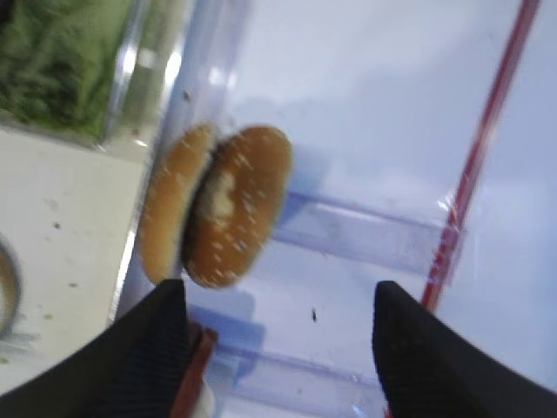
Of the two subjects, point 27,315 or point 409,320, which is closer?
point 409,320

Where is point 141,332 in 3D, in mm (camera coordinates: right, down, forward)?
(-29, 28, 88)

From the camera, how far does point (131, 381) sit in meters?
0.08

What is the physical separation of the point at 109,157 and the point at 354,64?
0.17 m

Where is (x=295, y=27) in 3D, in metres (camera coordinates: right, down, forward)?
(0.009, -0.104, 0.265)

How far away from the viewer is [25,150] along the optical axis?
0.914 feet

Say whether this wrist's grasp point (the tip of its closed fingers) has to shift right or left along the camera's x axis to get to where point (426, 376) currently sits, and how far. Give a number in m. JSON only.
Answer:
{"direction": "right", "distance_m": 0.028}

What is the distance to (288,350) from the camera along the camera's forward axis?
0.28m

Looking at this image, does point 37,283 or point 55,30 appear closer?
point 55,30

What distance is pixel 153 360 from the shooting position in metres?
0.09

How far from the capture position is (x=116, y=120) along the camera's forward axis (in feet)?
0.85

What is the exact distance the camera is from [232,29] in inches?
10.48

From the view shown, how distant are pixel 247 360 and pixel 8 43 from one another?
0.24m

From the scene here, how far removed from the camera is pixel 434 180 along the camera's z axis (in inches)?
10.57

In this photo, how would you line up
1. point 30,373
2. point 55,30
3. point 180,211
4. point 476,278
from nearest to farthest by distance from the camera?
1. point 180,211
2. point 55,30
3. point 476,278
4. point 30,373

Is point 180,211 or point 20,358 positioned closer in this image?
point 180,211

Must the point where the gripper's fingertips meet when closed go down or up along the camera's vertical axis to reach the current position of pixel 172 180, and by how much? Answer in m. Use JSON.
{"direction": "up", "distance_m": 0.040}

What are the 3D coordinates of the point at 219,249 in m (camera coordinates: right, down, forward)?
(-0.029, 0.025, 0.201)

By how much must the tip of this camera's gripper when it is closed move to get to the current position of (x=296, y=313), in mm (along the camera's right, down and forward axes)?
(10, 45, 163)

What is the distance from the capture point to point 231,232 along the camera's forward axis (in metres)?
0.20

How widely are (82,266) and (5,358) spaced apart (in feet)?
0.29

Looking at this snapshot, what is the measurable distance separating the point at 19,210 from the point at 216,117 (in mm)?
144

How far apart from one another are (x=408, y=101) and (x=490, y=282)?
12.6 cm

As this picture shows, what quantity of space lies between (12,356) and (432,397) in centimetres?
31.0

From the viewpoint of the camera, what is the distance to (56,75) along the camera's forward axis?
241mm

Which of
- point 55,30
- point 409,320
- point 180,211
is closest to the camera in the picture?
point 409,320

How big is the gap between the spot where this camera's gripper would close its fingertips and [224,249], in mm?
84
